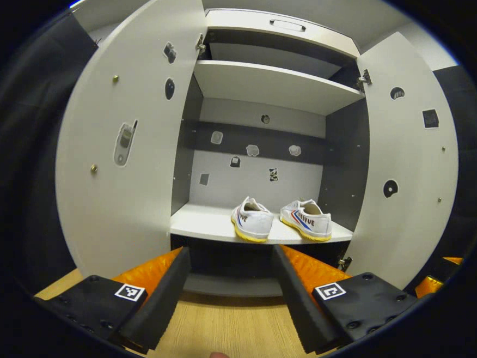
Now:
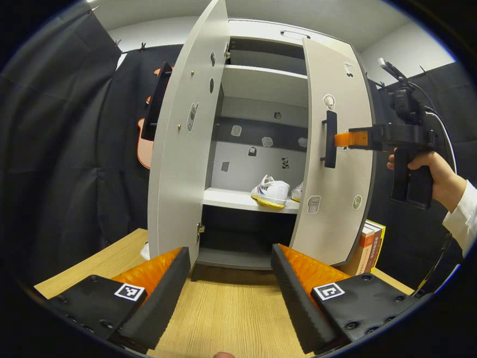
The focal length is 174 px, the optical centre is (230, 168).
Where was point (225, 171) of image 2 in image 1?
[205, 184]
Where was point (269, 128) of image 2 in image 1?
[256, 135]
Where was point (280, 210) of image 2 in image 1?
[261, 242]
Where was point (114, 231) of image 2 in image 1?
hidden
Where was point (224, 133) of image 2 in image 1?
[202, 140]
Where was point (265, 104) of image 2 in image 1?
[252, 106]
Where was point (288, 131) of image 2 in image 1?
[278, 137]
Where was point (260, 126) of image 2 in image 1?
[245, 131]
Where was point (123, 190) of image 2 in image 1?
hidden
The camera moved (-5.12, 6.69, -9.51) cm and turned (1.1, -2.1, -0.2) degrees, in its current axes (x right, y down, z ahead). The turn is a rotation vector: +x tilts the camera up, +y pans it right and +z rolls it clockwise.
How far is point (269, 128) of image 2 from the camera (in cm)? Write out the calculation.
Same point in image 1: (256, 135)
Lens distortion: too large to triangulate
Estimated depth ≈ 71.0 cm
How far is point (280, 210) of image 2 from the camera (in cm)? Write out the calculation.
Same point in image 1: (261, 242)
Lens distortion: too large to triangulate
Estimated depth ≈ 43.7 cm
